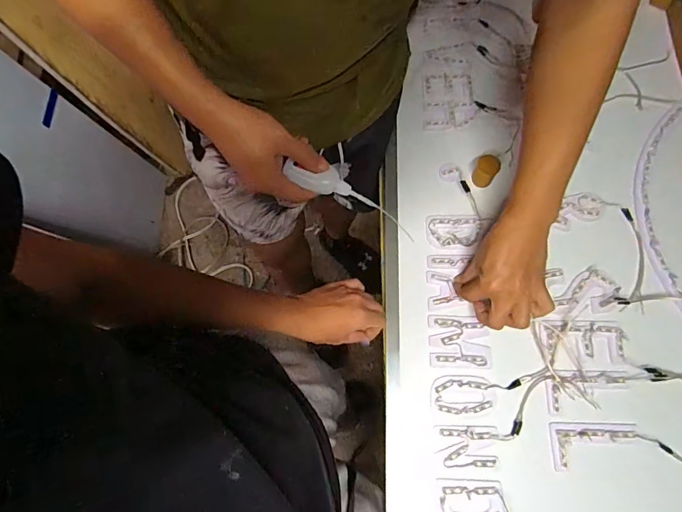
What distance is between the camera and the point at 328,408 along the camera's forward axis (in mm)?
508

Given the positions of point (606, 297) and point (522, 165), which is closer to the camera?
point (522, 165)

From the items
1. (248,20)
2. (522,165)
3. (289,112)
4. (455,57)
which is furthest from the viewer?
(455,57)

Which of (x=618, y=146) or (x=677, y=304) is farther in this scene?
(x=618, y=146)

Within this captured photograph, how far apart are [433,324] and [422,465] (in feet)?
0.588

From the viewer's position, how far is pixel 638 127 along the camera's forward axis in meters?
0.654

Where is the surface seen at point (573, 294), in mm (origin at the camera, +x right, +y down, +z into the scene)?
(320, 53, 588)

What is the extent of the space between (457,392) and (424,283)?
15.2 centimetres

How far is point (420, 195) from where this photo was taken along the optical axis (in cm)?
64.3

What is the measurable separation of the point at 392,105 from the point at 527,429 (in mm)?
471

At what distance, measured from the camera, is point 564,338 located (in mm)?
572

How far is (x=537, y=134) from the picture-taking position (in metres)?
0.466

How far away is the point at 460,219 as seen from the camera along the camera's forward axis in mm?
629

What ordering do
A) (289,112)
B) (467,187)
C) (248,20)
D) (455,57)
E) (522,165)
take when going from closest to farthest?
1. (248,20)
2. (522,165)
3. (289,112)
4. (467,187)
5. (455,57)

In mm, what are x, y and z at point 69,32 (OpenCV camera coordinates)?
(-475, -390, 745)

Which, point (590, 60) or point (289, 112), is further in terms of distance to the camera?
point (289, 112)

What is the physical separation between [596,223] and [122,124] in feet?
3.049

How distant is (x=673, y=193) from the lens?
0.623 m

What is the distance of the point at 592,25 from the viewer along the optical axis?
1.317 feet

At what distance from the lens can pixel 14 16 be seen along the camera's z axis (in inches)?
27.57

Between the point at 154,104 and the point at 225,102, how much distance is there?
2.696ft

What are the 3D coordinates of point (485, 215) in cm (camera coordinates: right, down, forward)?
(21.2, -6.0, 62.8)

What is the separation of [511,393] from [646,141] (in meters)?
0.438
